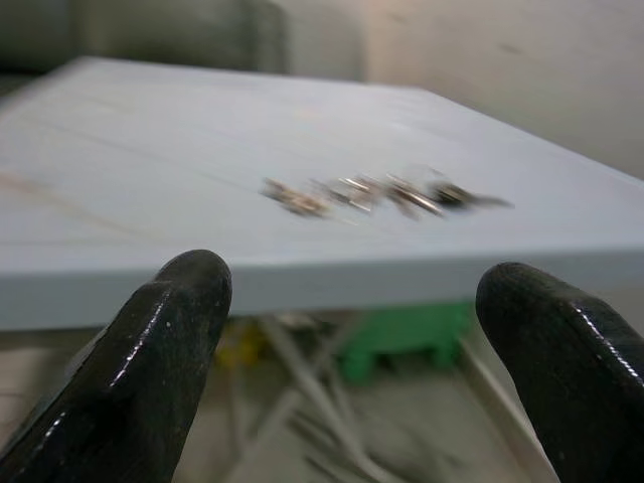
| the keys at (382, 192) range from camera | 15.6 inches |
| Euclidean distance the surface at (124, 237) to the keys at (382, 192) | 9.0 inches |
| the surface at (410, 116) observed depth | 29.7 inches |
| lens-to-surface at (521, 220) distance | 14.7 inches |
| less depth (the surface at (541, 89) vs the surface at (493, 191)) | the surface at (493, 191) |
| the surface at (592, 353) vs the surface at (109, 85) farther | the surface at (109, 85) |
